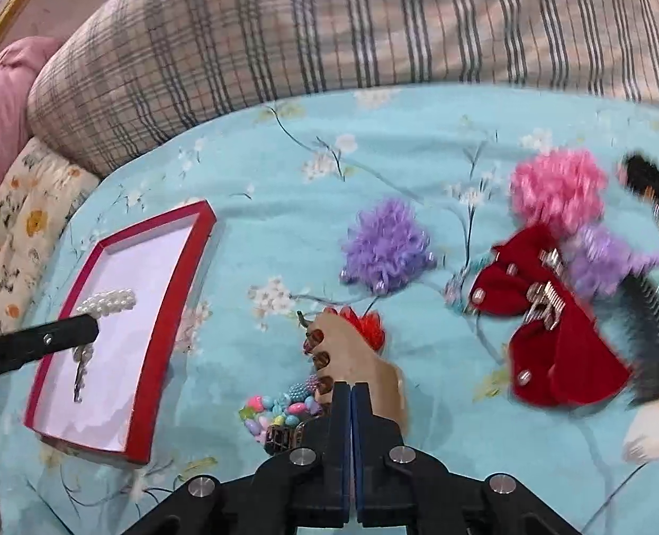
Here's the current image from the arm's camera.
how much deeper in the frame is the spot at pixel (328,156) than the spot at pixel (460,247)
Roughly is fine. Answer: by 13 cm
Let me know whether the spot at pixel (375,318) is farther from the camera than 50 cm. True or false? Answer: false
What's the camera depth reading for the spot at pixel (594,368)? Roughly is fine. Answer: 13 cm from the camera.
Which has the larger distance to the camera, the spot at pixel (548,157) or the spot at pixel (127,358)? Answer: The farther one is the spot at pixel (127,358).
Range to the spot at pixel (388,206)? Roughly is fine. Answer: 26 cm.
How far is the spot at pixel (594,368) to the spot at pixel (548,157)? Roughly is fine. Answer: ~18 cm
